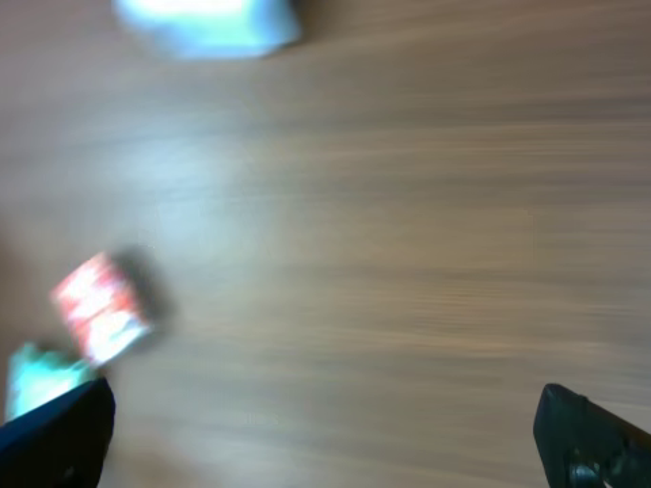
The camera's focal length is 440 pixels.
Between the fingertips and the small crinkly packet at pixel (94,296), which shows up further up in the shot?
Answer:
the small crinkly packet at pixel (94,296)
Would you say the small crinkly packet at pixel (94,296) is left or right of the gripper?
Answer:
left
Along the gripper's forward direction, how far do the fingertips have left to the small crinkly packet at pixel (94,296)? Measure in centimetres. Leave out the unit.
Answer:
21.6
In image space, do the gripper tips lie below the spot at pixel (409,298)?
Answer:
yes
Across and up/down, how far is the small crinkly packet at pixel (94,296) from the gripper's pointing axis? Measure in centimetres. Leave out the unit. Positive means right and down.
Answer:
-17.8, 10.6
